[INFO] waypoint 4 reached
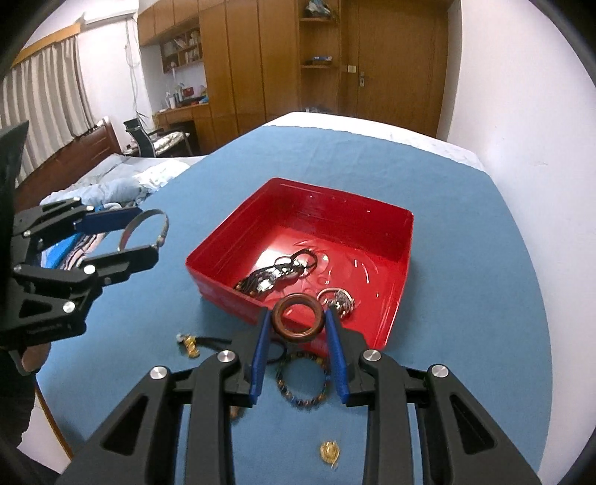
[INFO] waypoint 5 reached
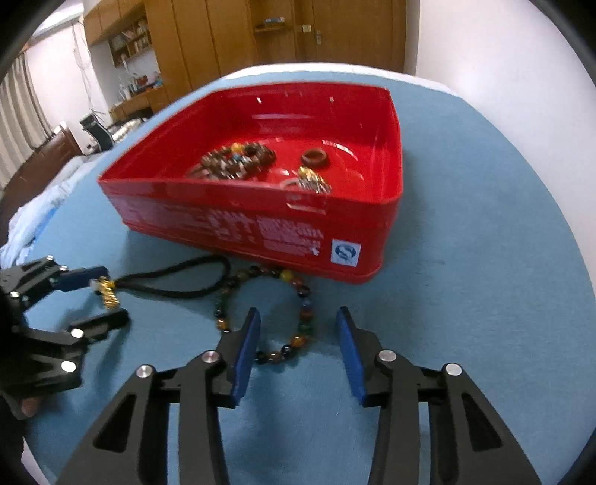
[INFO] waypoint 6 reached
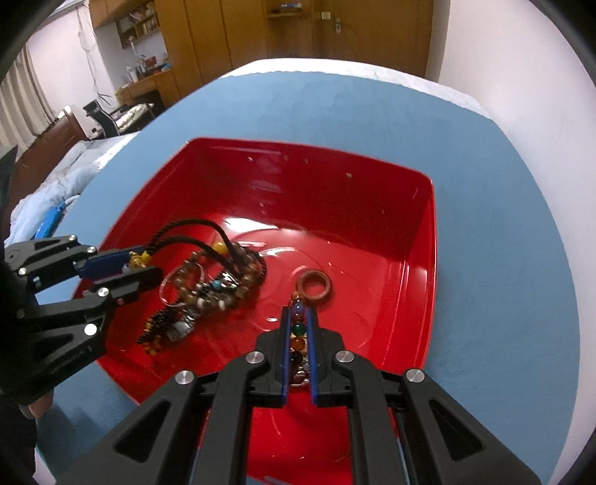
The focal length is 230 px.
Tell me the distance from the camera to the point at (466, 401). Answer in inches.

4.9

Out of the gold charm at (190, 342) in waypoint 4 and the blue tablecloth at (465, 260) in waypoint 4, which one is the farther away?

blue tablecloth

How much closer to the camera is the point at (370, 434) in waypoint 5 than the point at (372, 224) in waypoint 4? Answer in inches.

10.8

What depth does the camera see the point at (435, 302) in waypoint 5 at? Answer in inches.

5.1

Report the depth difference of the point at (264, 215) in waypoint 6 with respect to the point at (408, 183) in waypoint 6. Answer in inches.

2.5

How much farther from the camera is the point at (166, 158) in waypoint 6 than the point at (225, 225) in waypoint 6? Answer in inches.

3.6

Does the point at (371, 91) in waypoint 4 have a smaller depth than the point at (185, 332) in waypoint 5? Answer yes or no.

no

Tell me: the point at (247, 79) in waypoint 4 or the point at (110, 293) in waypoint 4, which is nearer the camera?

point at (110, 293) in waypoint 4

